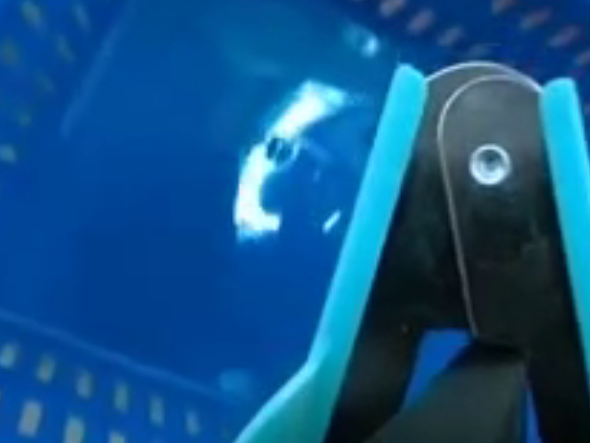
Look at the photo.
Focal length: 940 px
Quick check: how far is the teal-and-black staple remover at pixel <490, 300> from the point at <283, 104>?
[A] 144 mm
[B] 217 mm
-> [A]
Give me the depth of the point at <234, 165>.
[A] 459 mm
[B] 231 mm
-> [B]
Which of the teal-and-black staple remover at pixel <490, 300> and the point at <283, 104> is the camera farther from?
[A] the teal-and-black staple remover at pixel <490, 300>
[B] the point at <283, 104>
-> [B]
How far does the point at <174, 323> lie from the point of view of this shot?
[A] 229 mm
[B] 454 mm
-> [A]
